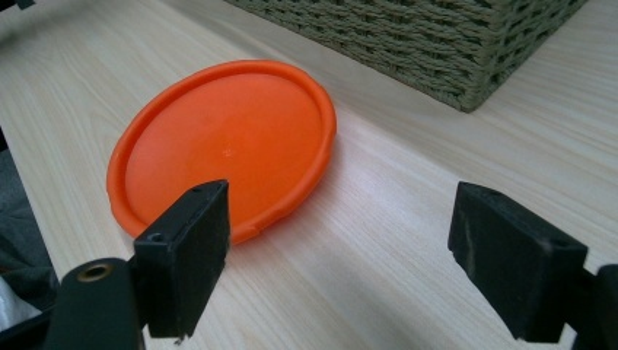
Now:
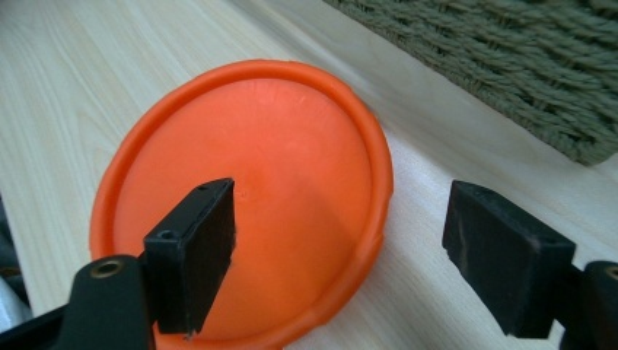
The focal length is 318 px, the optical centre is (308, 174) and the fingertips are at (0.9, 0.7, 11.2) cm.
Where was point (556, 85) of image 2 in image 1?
[435, 56]
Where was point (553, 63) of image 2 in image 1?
[429, 41]
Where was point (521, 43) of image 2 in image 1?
[409, 31]
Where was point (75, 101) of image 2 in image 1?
[88, 106]
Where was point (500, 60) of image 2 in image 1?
[402, 46]
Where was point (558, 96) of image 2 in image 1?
[438, 64]
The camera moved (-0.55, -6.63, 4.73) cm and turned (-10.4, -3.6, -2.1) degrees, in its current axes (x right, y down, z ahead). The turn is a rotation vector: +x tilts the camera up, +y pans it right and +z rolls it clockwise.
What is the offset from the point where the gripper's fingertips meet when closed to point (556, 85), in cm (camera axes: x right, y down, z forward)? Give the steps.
Match in image 1: (435, 56)
Lens distortion: small
Without the rotation = (435, 56) rotated by (10.4, 3.6, 2.1) degrees = (478, -14)
Shift in y = -14 - 85 = -99 px
Pixels from centre = -14 - 174 = -188 px
Depth = (focal length * move down - pixels from centre * move ahead) / shift = (318 * (-6.63) - (-188) * 4.73) / (-99) = (-2108.34 - (-889.24)) / (-99) = -1219.1 / (-99) = 12.3 cm
Right of the camera = (x - centre x) * depth / focal length = (556 - 308) * 12.3 / 318 = 9.6 cm
Down from the camera = (y - centre y) * depth / focal length = (85 - 174) * 12.3 / 318 = -3.4 cm
From the fingertips = (right, down, depth) - fingertips = (9.6, -3.4, 12.3) - (0.9, 0.7, 11.2) = (8.7, -4.1, 1.1) cm
Between the fingers? no
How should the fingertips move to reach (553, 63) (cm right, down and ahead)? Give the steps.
Match in image 1: (429, 41)
Lens distortion: small
Without the rotation = (429, 41) rotated by (10.4, 3.6, 2.1) degrees = (473, -33)
Shift in y = -33 - 63 = -96 px
Pixels from centre = -33 - 174 = -207 px
Depth = (focal length * move down - pixels from centre * move ahead) / shift = (318 * (-6.63) - (-207) * 4.73) / (-96) = (-2108.34 - (-979.11)) / (-96) = -1129.23 / (-96) = 11.8 cm
Right of the camera = (x - centre x) * depth / focal length = (553 - 308) * 11.8 / 318 = 9.1 cm
Down from the camera = (y - centre y) * depth / focal length = (63 - 174) * 11.8 / 318 = -4.1 cm
From the fingertips = (right, down, depth) - fingertips = (9.1, -4.1, 11.8) - (0.9, 0.7, 11.2) = (8.2, -4.8, 0.6) cm
Between the fingers? no
